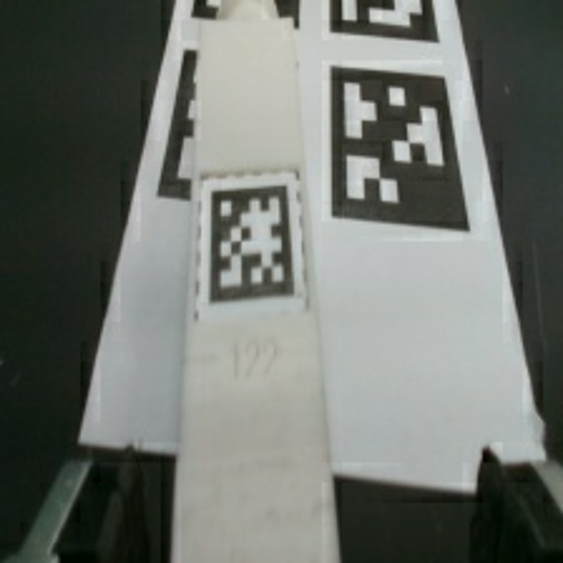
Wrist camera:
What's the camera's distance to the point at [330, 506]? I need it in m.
0.076 metres
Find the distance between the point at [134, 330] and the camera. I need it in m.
0.125 metres
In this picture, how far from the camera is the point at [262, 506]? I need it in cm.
7.5 centimetres
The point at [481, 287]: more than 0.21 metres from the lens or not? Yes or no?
no
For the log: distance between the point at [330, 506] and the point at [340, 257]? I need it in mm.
66 millimetres
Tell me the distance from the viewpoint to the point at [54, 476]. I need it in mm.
109 millimetres
